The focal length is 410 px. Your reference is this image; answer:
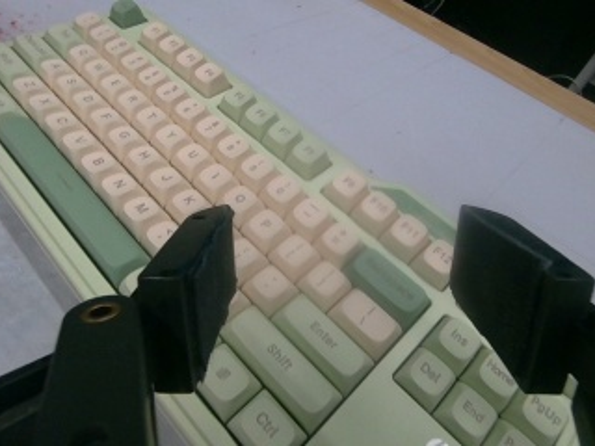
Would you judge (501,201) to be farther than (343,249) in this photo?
Yes

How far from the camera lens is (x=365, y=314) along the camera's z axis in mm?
163

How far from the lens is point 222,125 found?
220 millimetres

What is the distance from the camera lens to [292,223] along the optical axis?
19.0 centimetres

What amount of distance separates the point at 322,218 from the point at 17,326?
0.457 ft

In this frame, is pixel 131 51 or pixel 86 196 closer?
pixel 86 196

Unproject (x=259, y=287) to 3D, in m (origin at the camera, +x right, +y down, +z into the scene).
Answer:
(-0.015, 0.026, 0.167)

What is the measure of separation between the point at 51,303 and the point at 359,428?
0.143 metres

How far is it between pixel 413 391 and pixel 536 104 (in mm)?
307

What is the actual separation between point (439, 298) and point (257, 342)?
8.2cm

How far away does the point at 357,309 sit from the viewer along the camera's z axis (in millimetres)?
165

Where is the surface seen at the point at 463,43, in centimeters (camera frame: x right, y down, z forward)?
(18.4, -19.8, 43.8)

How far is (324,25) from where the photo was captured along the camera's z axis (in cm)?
38.6

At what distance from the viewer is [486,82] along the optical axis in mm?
359

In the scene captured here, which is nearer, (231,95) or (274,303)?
(274,303)

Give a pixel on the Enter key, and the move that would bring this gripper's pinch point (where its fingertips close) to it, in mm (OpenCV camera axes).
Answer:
(328,329), offset (-1, 36, 47)

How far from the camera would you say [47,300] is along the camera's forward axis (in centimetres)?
18.4

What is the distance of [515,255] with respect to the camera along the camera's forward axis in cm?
7.7
